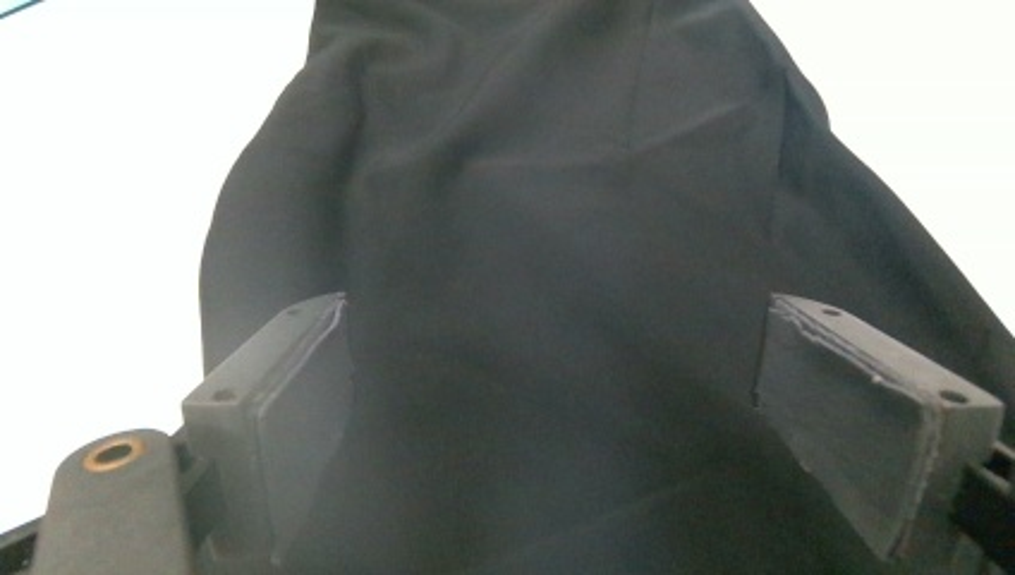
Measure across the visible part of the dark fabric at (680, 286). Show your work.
True size ≈ 22.7 cm
Endpoints: (202, 286), (968, 286)
Apparent size = 968 − 202 = 766 px
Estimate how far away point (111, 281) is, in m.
0.180
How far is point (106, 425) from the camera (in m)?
0.155
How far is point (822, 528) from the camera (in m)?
0.123
